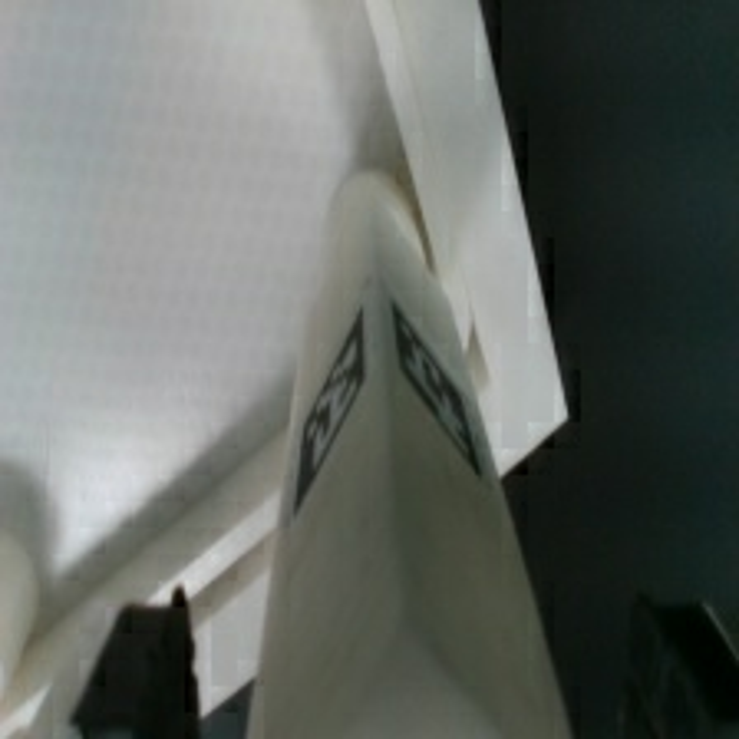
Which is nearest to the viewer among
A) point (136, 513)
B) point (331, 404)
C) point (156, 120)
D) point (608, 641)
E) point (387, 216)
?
point (331, 404)

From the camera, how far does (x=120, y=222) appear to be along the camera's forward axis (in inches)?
6.89

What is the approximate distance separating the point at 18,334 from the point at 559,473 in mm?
203

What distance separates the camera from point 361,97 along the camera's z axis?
0.17 m

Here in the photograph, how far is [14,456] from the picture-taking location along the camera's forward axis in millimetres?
192

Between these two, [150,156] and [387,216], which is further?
[150,156]

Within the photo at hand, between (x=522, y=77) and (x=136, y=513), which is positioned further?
(x=136, y=513)

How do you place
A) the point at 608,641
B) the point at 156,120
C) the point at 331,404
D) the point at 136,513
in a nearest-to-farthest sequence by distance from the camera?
the point at 331,404
the point at 156,120
the point at 136,513
the point at 608,641

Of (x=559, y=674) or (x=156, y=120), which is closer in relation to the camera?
(x=156, y=120)

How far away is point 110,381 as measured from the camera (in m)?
0.19

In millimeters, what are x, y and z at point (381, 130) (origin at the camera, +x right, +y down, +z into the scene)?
(2, -44, 174)

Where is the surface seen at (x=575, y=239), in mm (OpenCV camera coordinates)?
(72, -25, 188)

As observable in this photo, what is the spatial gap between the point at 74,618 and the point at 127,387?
0.06 meters

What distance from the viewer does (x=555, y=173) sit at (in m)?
0.18

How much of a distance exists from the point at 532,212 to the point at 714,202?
67 mm

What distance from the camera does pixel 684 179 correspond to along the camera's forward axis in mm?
186

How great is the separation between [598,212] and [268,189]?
0.12 m

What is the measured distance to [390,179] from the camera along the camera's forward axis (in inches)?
6.80

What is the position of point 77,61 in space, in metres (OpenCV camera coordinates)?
(-0.092, -0.053, 0.162)

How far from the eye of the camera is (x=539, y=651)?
7.4 cm

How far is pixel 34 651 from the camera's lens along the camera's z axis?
0.20 m

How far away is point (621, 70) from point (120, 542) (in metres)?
0.21

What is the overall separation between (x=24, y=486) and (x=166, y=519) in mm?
51
